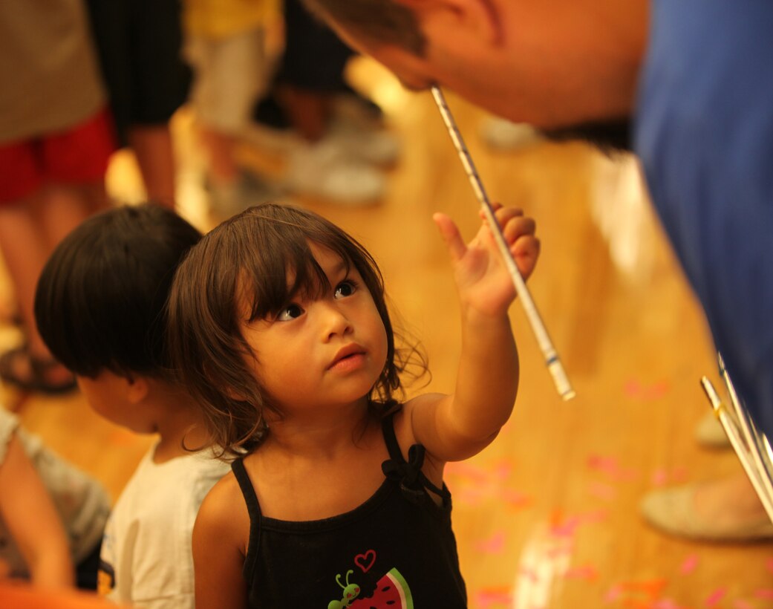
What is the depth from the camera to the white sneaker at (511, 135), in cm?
348.0
